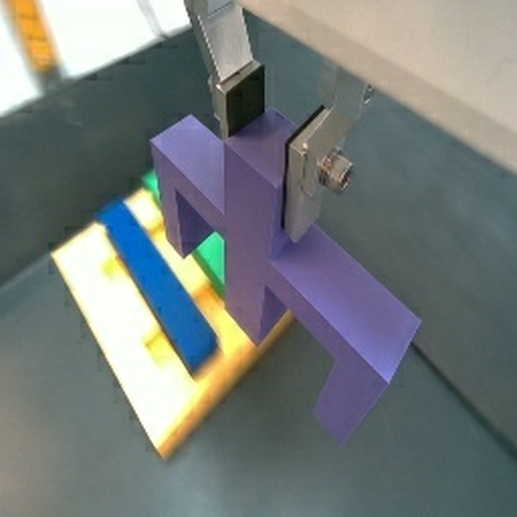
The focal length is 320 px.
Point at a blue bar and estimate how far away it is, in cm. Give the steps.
Location: (190, 334)
Opposite edges: (111, 207), (205, 357)
Span in pixels = √((205 - 111)² + (357 - 207)²) = 177 px
Real span ≈ 19.6 cm
Depth = focal length × real span / span in pixels = 320 × 19.6 / 177 = 35.4 cm
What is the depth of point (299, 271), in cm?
15.2
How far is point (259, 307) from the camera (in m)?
0.181
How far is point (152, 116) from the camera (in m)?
0.496
